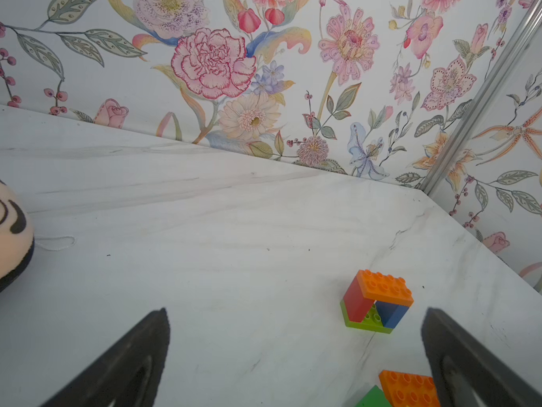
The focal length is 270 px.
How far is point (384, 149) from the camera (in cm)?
79.7
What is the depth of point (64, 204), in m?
0.312
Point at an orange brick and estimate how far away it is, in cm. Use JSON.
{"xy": [385, 288], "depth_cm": 30.7}
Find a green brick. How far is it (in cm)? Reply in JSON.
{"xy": [372, 322], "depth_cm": 32.6}
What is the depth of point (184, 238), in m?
0.337
